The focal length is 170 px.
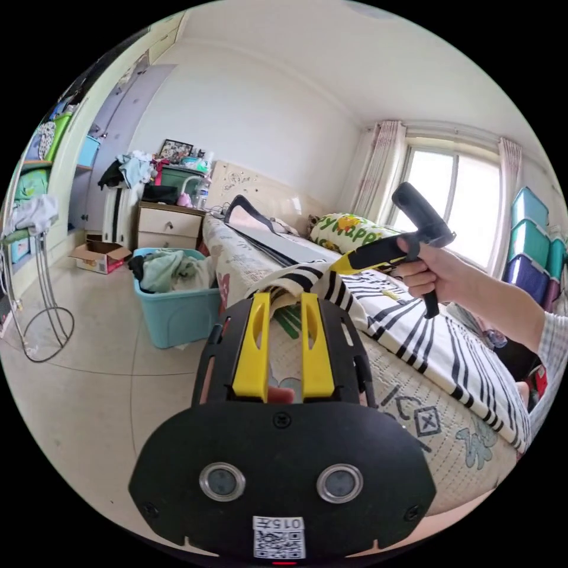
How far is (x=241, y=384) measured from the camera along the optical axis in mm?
62

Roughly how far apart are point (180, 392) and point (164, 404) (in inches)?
2.93

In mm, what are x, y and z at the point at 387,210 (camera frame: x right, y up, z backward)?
(1462, 1145, -1985)

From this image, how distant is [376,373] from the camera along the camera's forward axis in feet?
0.449

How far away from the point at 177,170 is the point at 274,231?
109.5 centimetres

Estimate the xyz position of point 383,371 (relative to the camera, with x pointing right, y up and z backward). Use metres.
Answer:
(0.098, -0.082, -0.139)

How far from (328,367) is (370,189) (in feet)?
8.886

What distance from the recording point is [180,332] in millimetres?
586

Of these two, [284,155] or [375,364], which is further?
[284,155]

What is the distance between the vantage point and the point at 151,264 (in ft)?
1.705

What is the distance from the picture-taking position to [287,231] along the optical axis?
177.1 cm

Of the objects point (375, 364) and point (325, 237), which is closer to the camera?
point (375, 364)

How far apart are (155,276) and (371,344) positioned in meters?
0.704

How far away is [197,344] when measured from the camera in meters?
0.664

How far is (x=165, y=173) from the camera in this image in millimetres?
987

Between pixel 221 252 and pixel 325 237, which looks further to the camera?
pixel 325 237

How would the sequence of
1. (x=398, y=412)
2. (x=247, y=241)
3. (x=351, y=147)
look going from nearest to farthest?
(x=398, y=412) < (x=247, y=241) < (x=351, y=147)

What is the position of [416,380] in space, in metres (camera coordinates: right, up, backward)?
(0.138, -0.096, -0.126)

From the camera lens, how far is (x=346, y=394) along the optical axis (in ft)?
0.187

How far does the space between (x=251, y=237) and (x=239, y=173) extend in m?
1.474

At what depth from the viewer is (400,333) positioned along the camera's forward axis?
0.648 ft

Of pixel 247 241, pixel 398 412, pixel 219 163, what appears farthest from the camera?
pixel 219 163

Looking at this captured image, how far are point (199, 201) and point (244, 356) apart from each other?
165.1 cm
